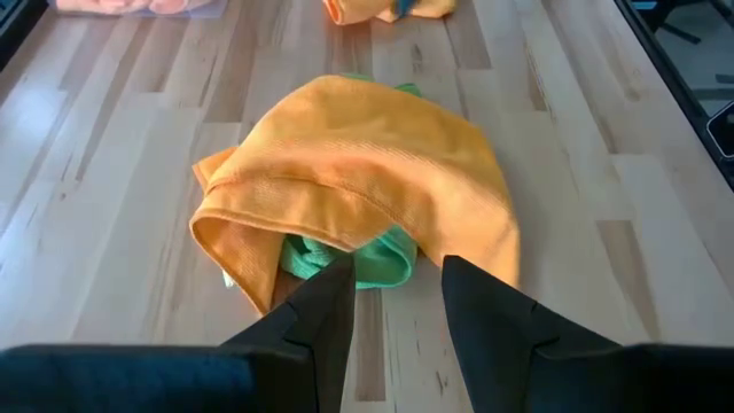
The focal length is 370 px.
### Need the camera-distance difference: point (431, 93) minus point (453, 285). In centimeters, please. Format: JSON
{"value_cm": 29.9}

### Check whether the distance from the camera to point (466, 344) exceeds 14 cm. Format: JSON
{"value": false}

### How much more remote from the camera is point (413, 33) than point (173, 288) (centimeters)? Format: JSON
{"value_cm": 15.9}

### Find the depth of point (510, 137). In centimeters, please. Format: JSON
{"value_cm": 36.0}

### Next, the distance between point (197, 254) and point (173, 288). In centimeters, please. Format: JSON
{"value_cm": 3.1}

